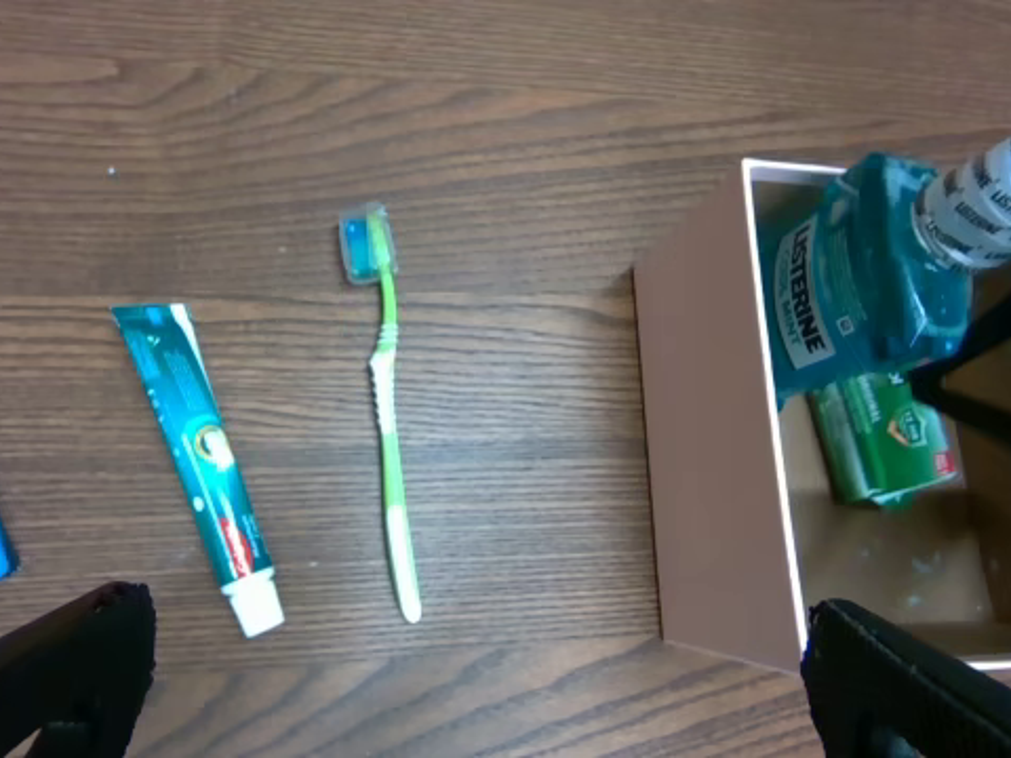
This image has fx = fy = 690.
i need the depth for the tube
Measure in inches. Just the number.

11.2

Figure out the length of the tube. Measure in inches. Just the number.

5.6

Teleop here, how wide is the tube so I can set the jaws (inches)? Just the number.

0.8

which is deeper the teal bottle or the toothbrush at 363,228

toothbrush

